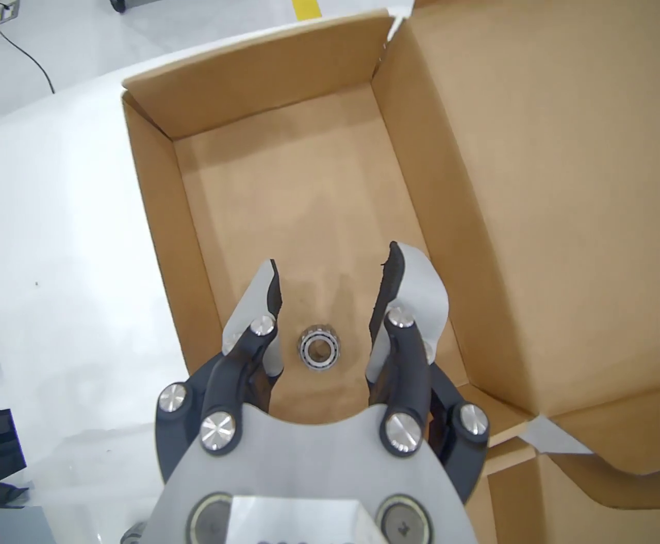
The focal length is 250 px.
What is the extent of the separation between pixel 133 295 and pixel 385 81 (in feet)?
0.990

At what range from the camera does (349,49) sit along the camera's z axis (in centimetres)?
19.1

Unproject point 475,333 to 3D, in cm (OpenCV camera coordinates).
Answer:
(12.4, 5.7, 19.2)

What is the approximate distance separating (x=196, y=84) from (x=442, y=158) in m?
0.196

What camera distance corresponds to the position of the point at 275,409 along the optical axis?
21.4cm

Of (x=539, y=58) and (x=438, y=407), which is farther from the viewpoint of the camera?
(x=539, y=58)

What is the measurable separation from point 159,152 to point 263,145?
8.7 centimetres

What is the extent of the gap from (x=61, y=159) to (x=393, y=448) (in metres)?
0.363

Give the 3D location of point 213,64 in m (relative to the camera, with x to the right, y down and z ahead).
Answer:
(-0.078, -0.145, 0.173)

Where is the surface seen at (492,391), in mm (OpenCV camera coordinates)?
(138, 104, 188)

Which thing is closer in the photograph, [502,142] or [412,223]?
[502,142]

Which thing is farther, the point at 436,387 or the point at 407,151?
the point at 407,151

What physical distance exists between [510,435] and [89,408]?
35.2 centimetres

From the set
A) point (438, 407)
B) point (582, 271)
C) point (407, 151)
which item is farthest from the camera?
point (407, 151)

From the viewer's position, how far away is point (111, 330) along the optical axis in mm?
222

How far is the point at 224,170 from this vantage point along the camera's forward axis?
0.748 feet

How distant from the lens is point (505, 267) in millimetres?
158

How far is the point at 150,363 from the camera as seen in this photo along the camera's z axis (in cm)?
22.0

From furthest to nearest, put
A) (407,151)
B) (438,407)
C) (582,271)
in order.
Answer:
1. (407,151)
2. (582,271)
3. (438,407)

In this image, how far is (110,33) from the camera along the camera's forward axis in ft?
2.862

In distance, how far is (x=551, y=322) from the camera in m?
0.150

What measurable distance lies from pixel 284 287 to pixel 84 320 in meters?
0.194

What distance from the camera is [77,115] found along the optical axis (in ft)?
0.771
